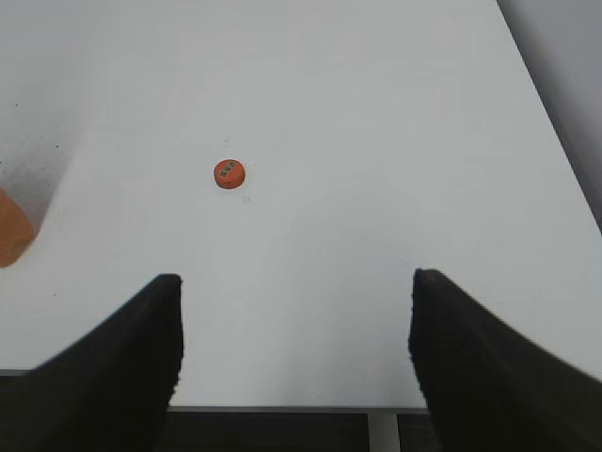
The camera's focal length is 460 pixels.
The distance from the small cap at (x=229, y=173) to point (x=510, y=347) is 368 mm.
The depth of the small cap at (x=229, y=173) is 429 mm.
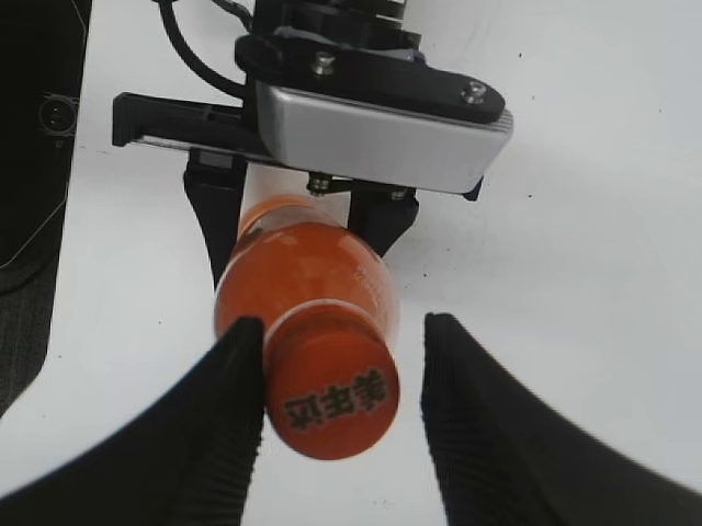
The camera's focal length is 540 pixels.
The distance from the cap at (x=331, y=396) to point (x=79, y=136) is 270 mm.
The depth of the cap at (x=331, y=396) is 112 mm.
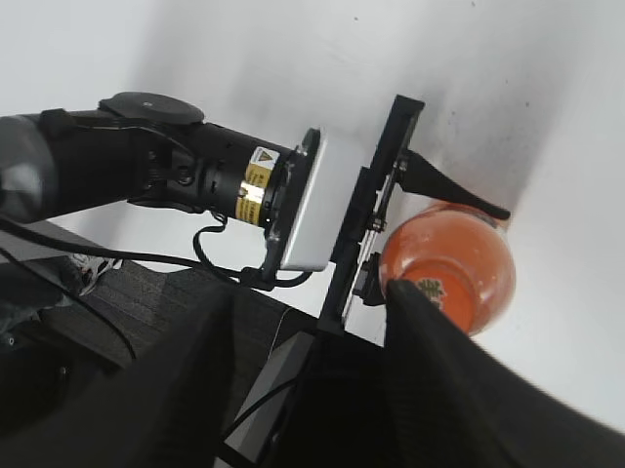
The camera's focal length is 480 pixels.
The distance from point (x=510, y=157) to point (x=589, y=330) is 142 mm.
The depth of point (x=534, y=71) is 369 mm.
